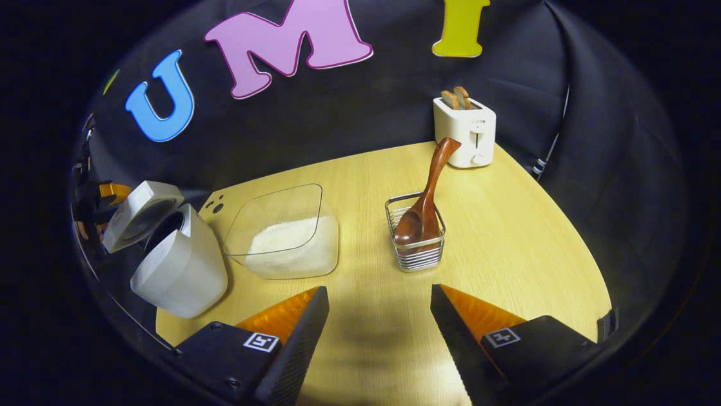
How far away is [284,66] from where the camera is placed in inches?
13.77

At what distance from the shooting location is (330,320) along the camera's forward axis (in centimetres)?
27.9

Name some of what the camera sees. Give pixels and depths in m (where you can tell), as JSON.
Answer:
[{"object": "brown wooden spoon", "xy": [425, 204], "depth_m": 0.276}, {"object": "wire chopstick holder", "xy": [416, 256]}, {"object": "boxy white toaster", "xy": [465, 131], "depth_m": 0.402}, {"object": "light wood-grain tabletop", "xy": [525, 242], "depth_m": 0.285}]

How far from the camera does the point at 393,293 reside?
0.296 meters

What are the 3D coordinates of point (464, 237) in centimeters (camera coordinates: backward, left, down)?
(-34.0, -18.6, 7.0)

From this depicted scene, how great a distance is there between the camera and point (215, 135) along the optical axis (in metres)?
0.476

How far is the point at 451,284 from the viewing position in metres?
0.280

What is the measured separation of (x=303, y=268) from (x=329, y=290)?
0.060 metres

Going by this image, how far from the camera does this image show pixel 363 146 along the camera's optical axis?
62.1cm

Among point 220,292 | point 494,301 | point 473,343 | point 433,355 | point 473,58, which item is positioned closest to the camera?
point 473,343

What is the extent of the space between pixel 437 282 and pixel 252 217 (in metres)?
0.392

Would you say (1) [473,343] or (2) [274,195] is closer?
(1) [473,343]

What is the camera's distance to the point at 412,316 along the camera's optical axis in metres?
0.257

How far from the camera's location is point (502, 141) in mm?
562

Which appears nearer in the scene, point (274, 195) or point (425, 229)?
point (425, 229)

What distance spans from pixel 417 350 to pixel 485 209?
324 mm

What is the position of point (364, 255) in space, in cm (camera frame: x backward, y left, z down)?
(-36.7, -0.7, 10.7)

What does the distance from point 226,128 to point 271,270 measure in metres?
0.454
